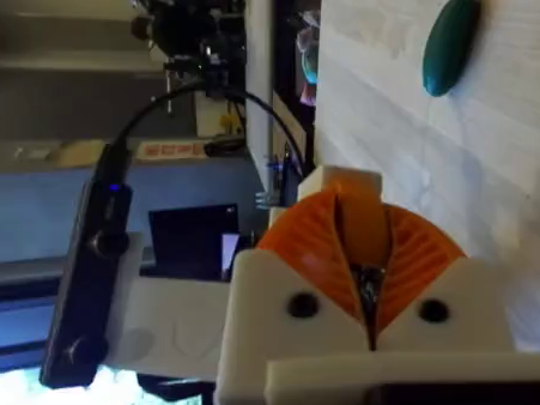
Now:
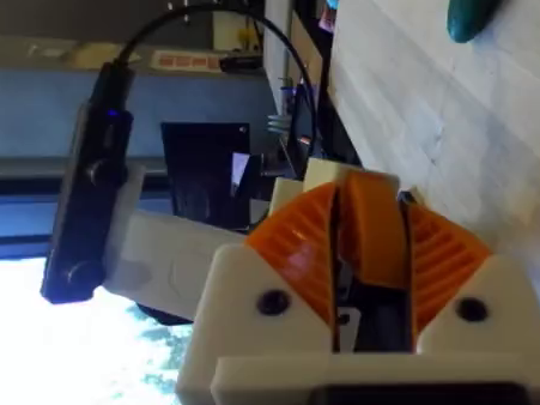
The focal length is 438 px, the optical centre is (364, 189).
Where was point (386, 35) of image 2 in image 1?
[365, 101]
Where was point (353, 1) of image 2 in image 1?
[332, 74]
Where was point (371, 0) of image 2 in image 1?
[349, 71]
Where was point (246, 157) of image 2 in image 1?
[235, 237]
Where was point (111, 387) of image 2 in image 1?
out of view
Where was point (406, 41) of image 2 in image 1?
[385, 103]
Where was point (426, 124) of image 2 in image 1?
[412, 177]
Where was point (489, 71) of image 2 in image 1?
[465, 119]
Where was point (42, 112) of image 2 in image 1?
[28, 210]
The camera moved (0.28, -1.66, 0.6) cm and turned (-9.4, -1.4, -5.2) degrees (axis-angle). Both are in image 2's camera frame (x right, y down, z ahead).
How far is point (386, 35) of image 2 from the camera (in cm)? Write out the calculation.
Same point in image 1: (365, 101)
Lens distortion: small
Corrected for the turn = (365, 101) rotated by (9.4, 1.4, 5.2) degrees = (388, 24)
Disparity in y = 24 - 35 = -11 px
Pixels from centre = 24 - 189 = -165 px
Depth = (focal length · move down - pixels from centre · move ahead) / disparity = (438 · (-1.66) - (-165) · 0.6) / (-11) = (-727.08 - (-99)) / (-11) = -628.08 / (-11) = 57.1 cm
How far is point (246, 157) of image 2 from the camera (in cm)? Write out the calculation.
Same point in image 1: (235, 237)
Lens distortion: small
Corrected for the turn = (235, 237) rotated by (9.4, 1.4, 5.2) degrees = (246, 154)
Disparity in y = 154 - 157 = -3 px, too small to triangulate
Depth by eye ≈ 200.7 cm
